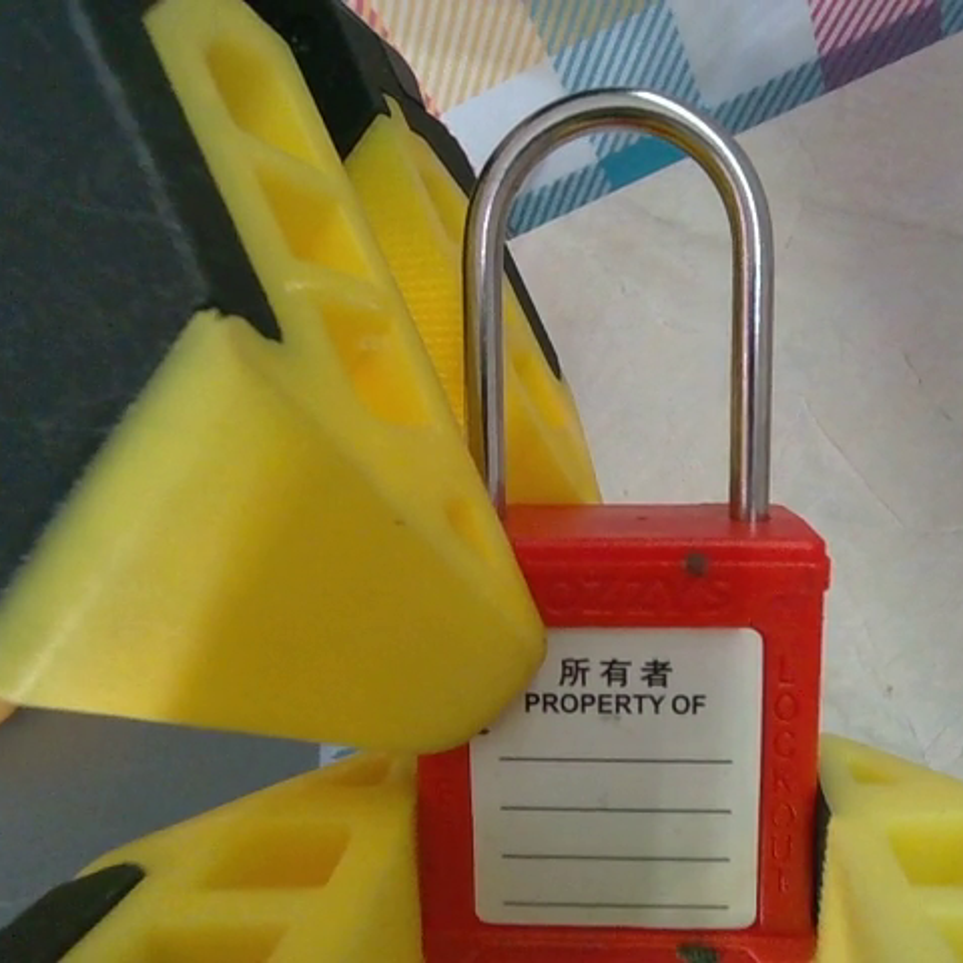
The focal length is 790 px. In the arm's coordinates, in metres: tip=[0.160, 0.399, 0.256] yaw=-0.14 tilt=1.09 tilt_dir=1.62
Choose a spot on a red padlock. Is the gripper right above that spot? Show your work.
Red padlock: at (643, 763)
Going straight down, the gripper lands at: (615, 781)
Offset right in the image ≈ 0.010 m
Offset up in the image ≈ -0.004 m
Image right, in the arm's axes = (cos(yaw), sin(yaw)) = (cos(-0.14), sin(-0.14)) = (0.990, -0.140)
Image up, in the arm's axes = (-sin(yaw), cos(yaw)) = (0.140, 0.990)
Move = offset right × image right + offset up × image up = 0.010 × (0.990, -0.140) + (-0.004) × (0.140, 0.990) = (0.009, -0.005) m
Target = tip + move = (0.160, 0.399) + (0.009, -0.005) = (0.169, 0.394) m
Length of the move = √(0.009² + (-0.005)²) = 0.010 m
Lined up (within 0.02 m)? 0.010 < 0.02, so yes
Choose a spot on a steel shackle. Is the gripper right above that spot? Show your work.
Steel shackle: at (751, 322)
Going straight down, the gripper lands at: (615, 781)
Offset right in the image ≈ 0.026 m
Offset up in the image ≈ 0.038 m
Image right, in the arm's axes = (cos(yaw), sin(yaw)) = (cos(-0.14), sin(-0.14)) = (0.990, -0.140)
Image up, in the arm's axes = (-sin(yaw), cos(yaw)) = (0.140, 0.990)
Move = offset right × image right + offset up × image up = 0.026 × (0.990, -0.140) + 0.038 × (0.140, 0.990) = (0.031, 0.034) m
Target = tip + move = (0.160, 0.399) + (0.031, 0.034) = (0.191, 0.433) m
Length of the move = √(0.031² + 0.034²) = 0.046 m
Lined up (within 0.02 m)? 0.046 ≥ 0.02, so no
